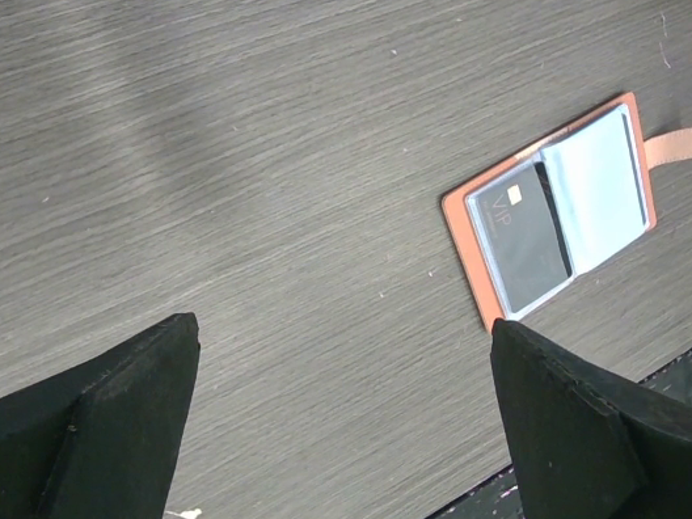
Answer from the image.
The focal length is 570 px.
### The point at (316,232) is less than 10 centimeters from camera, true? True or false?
False

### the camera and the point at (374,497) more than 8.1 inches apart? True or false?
True

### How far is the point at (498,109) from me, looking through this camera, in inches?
I'd say 13.4 inches.

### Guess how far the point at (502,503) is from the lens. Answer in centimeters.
42.7 centimeters or so.

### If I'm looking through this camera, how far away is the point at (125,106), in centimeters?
It's 26.1 centimeters away.

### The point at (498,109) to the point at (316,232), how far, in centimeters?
Roughly 13.6 centimeters in a straight line.

